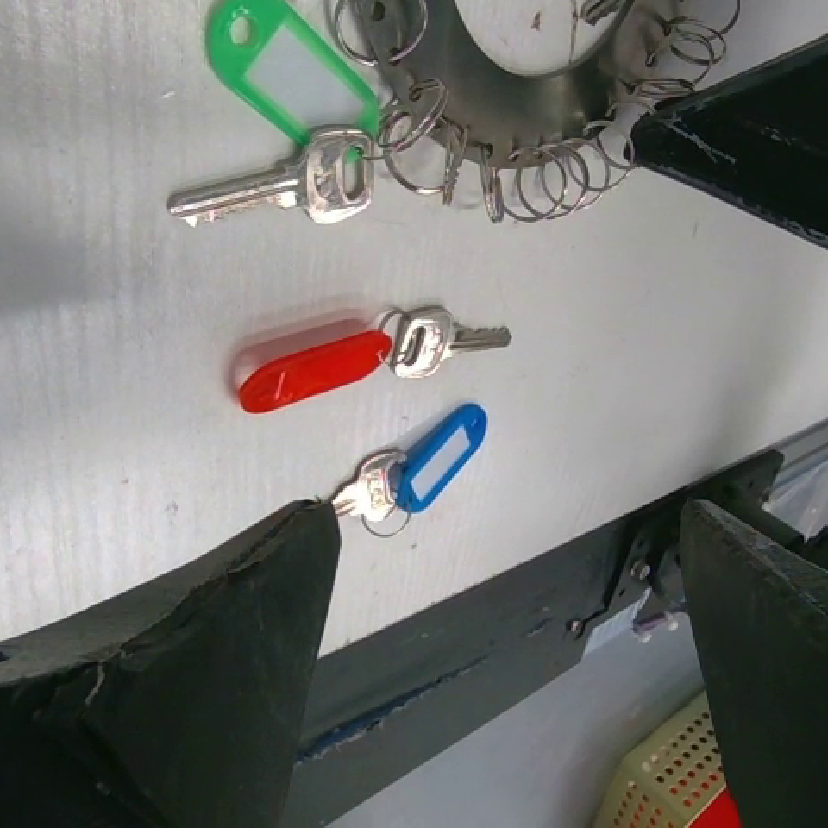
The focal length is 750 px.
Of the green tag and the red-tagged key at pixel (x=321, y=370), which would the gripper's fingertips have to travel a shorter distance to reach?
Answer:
the red-tagged key
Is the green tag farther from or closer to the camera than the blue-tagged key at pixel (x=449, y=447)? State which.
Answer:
closer
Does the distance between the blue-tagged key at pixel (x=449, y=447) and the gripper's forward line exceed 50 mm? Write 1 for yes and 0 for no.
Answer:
1
